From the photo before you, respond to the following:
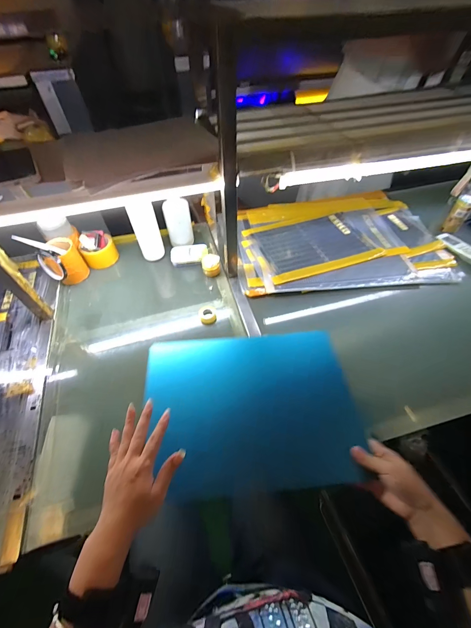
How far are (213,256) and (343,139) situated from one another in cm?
40.4

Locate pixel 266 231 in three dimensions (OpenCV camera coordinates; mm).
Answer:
(100, -270, 885)

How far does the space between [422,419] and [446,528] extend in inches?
10.12

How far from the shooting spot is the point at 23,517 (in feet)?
1.443

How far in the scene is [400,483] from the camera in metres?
0.400

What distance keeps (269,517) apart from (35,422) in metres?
0.488

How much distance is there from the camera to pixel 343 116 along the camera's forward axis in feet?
2.241

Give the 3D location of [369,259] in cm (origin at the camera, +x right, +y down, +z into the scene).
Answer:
(38.7, -15.9, 79.0)

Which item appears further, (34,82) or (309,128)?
(34,82)

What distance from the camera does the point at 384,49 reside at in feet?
2.891

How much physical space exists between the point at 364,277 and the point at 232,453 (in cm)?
57.3

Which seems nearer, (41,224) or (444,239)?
(41,224)

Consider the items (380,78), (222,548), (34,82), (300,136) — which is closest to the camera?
(222,548)

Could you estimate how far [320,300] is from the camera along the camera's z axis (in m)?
0.782

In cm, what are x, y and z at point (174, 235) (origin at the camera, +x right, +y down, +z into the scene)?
(-18.7, -24.0, 82.4)

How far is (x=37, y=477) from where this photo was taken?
0.473 metres

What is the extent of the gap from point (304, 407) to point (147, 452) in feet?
1.009

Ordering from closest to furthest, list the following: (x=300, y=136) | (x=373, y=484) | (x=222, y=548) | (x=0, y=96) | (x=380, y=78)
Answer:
1. (x=373, y=484)
2. (x=222, y=548)
3. (x=300, y=136)
4. (x=380, y=78)
5. (x=0, y=96)

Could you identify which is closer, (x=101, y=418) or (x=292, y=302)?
(x=101, y=418)

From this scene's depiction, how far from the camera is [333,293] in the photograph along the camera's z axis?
773 mm

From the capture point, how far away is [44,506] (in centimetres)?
45.5

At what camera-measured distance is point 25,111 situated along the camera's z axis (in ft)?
4.480

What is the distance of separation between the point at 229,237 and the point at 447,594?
2.242 ft
